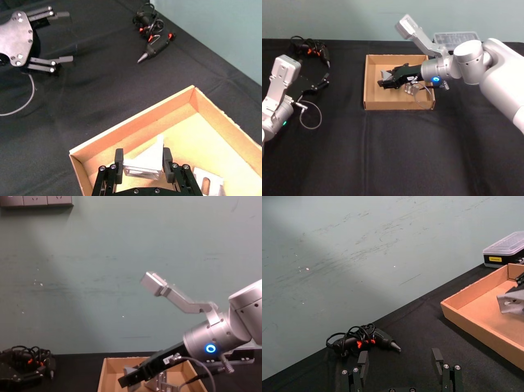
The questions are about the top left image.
what depth is the angle iron located at [146, 160] at
(in inches) Roughly is fine. Use a full sentence.
From the viewpoint of this photo, the angle iron located at [146, 160] is 6 inches away.

Give me the direct distance from the angle iron located at [146, 160] to the spot at [245, 7]. (in inches) Roughly is fine. Use a full sentence.
The distance from the angle iron located at [146, 160] to the spot at [245, 7] is 24 inches.

Depth comparison between the spot at [29, 90] and the spot at [253, 108]: which is farther? Use a full sentence.
Depth comparison of the spot at [29, 90] and the spot at [253, 108]: the farther is the spot at [29, 90].

The spot at [170, 59] and the spot at [205, 68]: distance in inches? Roughly is fine. Use a full sentence.
Taking depth into account, the spot at [170, 59] and the spot at [205, 68] are 3 inches apart.

